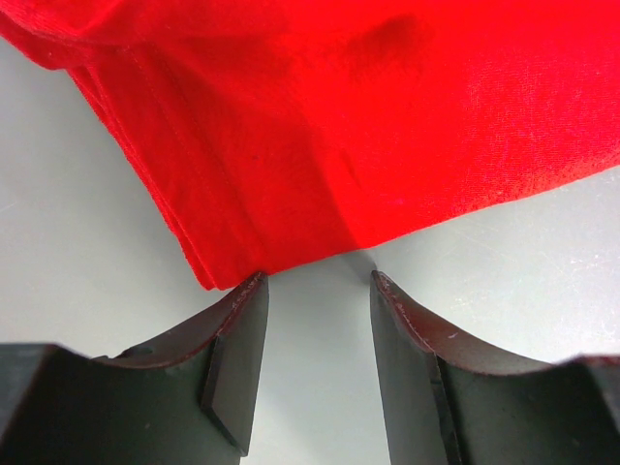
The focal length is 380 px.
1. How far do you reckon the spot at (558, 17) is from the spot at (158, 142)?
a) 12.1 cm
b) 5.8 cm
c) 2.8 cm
a
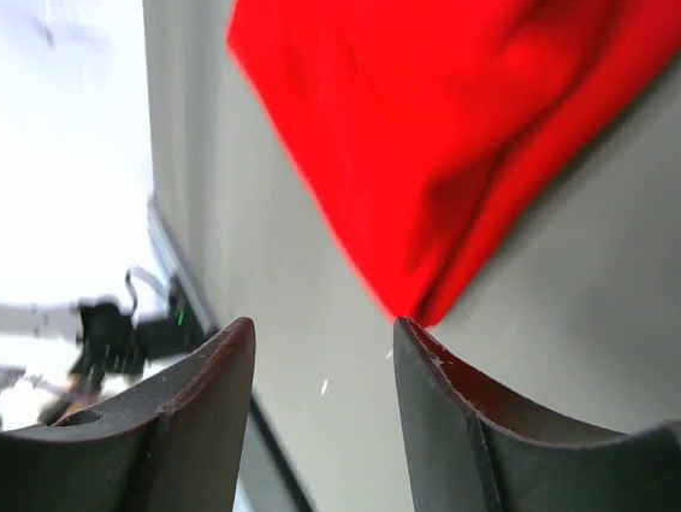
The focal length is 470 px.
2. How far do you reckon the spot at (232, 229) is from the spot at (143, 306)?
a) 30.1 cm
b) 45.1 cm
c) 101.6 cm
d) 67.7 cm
a
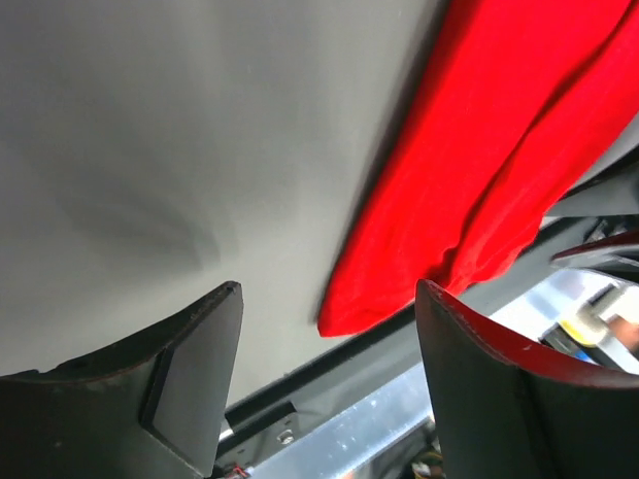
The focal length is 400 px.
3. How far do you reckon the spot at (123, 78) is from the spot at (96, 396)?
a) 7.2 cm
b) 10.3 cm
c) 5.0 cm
a
